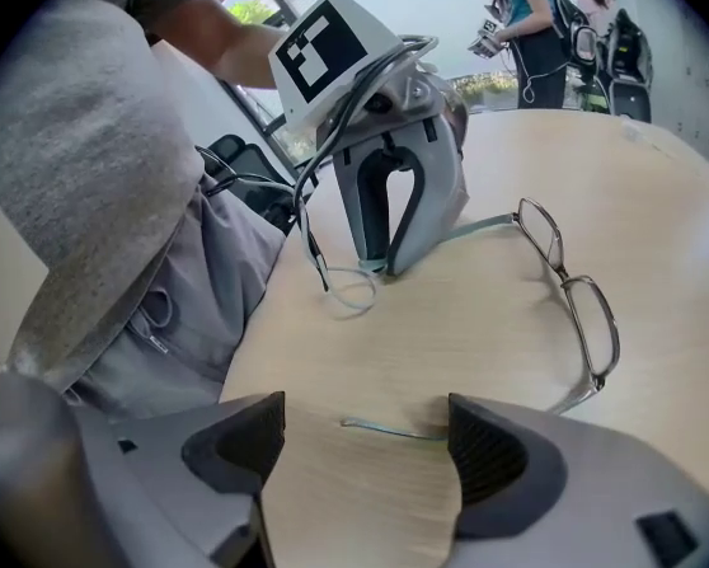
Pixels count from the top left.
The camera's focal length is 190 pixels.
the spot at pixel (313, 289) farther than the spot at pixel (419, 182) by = 0.10 metres.
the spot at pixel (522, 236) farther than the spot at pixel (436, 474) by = 0.05 metres.
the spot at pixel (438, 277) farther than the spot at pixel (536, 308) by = 0.05 metres.
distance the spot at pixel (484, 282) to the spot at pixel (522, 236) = 0.06 metres.
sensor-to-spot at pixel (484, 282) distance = 0.12 metres.
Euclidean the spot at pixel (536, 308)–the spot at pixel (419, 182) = 0.11 metres.
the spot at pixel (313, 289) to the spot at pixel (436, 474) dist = 0.19 metres.
